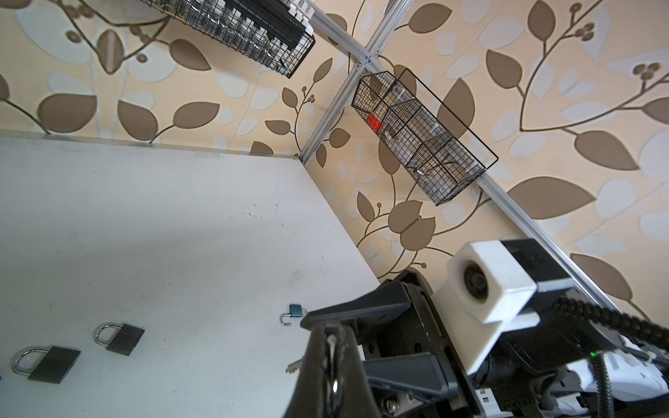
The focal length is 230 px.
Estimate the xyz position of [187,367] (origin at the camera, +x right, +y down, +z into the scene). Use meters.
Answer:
(-0.223, 0.226, 0.353)

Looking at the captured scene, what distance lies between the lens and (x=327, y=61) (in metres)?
0.710

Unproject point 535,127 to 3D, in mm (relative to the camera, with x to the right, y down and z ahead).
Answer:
(468, -177, 542)

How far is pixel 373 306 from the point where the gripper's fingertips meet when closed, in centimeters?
7.5

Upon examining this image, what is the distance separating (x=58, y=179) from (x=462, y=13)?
94.6 cm

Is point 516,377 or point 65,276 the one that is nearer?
point 516,377

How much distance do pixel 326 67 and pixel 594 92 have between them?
640 mm

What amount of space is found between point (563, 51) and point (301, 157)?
2.601ft

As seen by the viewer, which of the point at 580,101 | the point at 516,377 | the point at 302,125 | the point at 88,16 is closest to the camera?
the point at 516,377

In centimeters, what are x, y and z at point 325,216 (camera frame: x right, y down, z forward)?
(-3.0, 2.5, 79.8)

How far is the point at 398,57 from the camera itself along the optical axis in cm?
72.1

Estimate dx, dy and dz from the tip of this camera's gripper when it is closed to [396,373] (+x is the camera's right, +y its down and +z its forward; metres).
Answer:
(0.037, 0.039, 0.041)

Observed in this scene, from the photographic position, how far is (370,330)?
0.184 meters

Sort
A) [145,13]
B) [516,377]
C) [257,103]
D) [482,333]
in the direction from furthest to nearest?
[257,103], [145,13], [516,377], [482,333]

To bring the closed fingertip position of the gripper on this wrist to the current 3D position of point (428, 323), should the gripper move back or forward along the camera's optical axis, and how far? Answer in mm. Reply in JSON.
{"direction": "forward", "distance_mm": 70}

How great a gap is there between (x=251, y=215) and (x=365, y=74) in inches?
22.27

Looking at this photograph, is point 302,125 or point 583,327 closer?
point 583,327

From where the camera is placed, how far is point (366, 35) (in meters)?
0.717

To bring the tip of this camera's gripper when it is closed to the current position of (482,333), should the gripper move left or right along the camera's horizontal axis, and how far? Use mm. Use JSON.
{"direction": "right", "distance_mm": 89}

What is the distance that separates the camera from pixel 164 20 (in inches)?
16.99

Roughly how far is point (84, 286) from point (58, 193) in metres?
0.172

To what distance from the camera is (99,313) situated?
33.3cm

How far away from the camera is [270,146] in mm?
837

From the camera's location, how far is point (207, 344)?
0.385 meters

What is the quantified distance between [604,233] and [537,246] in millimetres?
585

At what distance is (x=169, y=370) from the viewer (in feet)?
1.114
